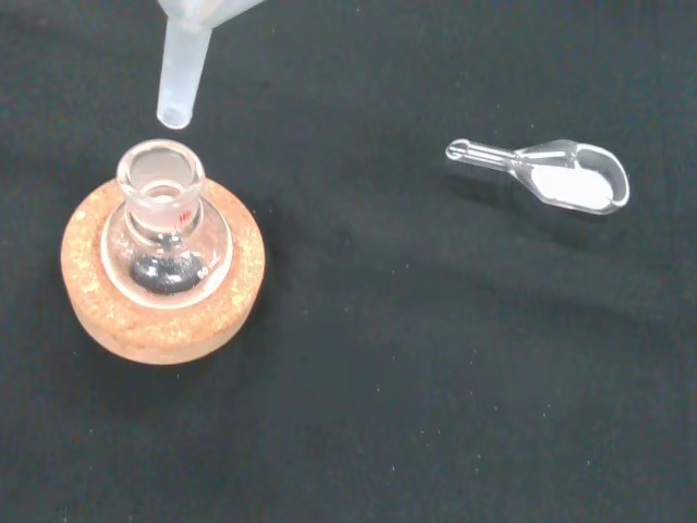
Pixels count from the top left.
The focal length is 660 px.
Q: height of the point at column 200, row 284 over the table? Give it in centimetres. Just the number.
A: 3.0
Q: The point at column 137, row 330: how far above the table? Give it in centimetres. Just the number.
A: 2.7
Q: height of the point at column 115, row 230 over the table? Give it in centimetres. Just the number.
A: 4.1
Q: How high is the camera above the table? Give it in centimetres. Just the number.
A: 28.4
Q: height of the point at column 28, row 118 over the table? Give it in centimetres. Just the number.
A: 0.0
